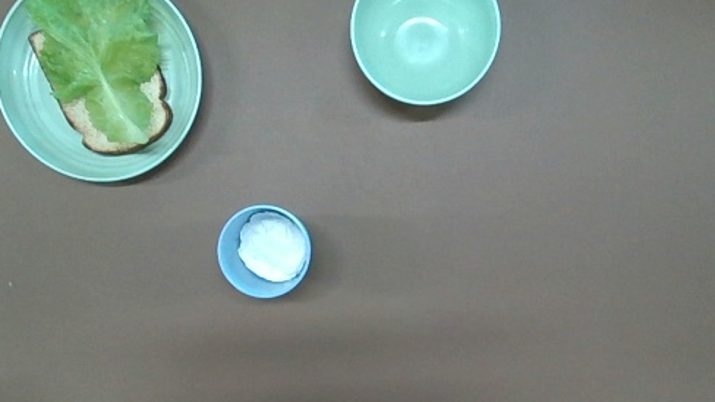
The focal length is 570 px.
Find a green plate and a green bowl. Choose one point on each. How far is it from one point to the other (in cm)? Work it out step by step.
Green plate: pixel (34, 118), depth ≈ 55.6 cm
Green bowl: pixel (425, 30), depth ≈ 54.7 cm
Difference in the image plane ≈ 39.3 cm
Depth difference = 55.6 - 54.7 = 0.9 cm
Distance = √(difference in the image plane² + depth difference²) = √(39.3² + 0.9²) = 39.3 cm
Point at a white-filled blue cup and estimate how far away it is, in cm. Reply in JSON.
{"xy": [249, 283], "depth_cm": 52.1}
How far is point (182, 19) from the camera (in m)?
0.53
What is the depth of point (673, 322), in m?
0.59
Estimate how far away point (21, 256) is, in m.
0.58
